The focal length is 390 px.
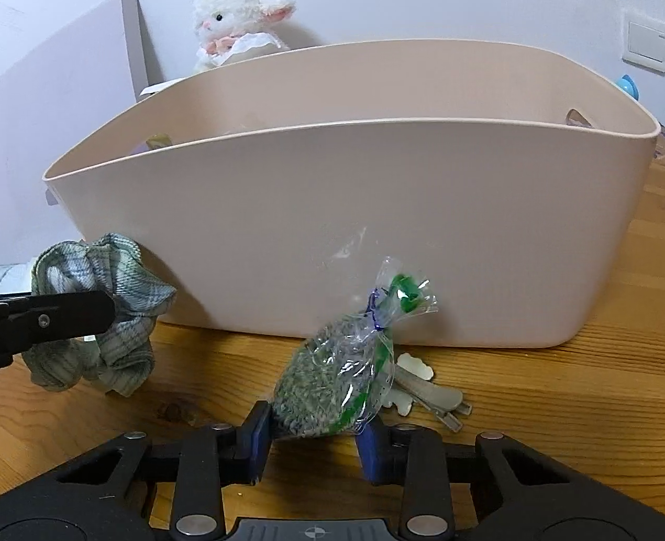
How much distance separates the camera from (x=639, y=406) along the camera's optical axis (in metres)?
0.142

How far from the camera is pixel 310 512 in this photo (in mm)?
137

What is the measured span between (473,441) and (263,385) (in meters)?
0.106

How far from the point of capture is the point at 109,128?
0.228 m

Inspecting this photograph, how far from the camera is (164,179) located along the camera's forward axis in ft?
0.447

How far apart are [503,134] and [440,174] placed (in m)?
0.024

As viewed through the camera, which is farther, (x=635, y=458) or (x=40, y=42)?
(x=40, y=42)

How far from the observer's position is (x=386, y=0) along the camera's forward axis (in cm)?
48.9

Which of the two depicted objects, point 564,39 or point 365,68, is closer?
point 365,68

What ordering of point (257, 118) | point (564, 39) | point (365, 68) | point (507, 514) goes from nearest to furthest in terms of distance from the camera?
point (507, 514), point (365, 68), point (257, 118), point (564, 39)

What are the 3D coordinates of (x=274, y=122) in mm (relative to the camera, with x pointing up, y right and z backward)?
(131, -49, -325)

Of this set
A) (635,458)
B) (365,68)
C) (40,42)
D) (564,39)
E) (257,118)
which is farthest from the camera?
(40,42)

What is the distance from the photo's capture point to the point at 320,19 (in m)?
0.531

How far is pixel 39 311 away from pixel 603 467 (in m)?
0.233

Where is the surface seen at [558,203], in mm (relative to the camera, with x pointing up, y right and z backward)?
(24, 75, -113)

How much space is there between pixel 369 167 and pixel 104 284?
0.404 ft

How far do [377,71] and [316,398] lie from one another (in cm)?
26.1

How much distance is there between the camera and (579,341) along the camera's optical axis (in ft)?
0.588

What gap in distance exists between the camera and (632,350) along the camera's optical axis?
0.166 metres

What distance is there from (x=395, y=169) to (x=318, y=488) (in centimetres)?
12.7

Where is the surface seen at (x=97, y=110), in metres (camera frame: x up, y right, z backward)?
(0.325, -0.442, -0.613)

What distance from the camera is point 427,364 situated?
0.605ft

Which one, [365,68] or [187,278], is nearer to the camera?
[187,278]
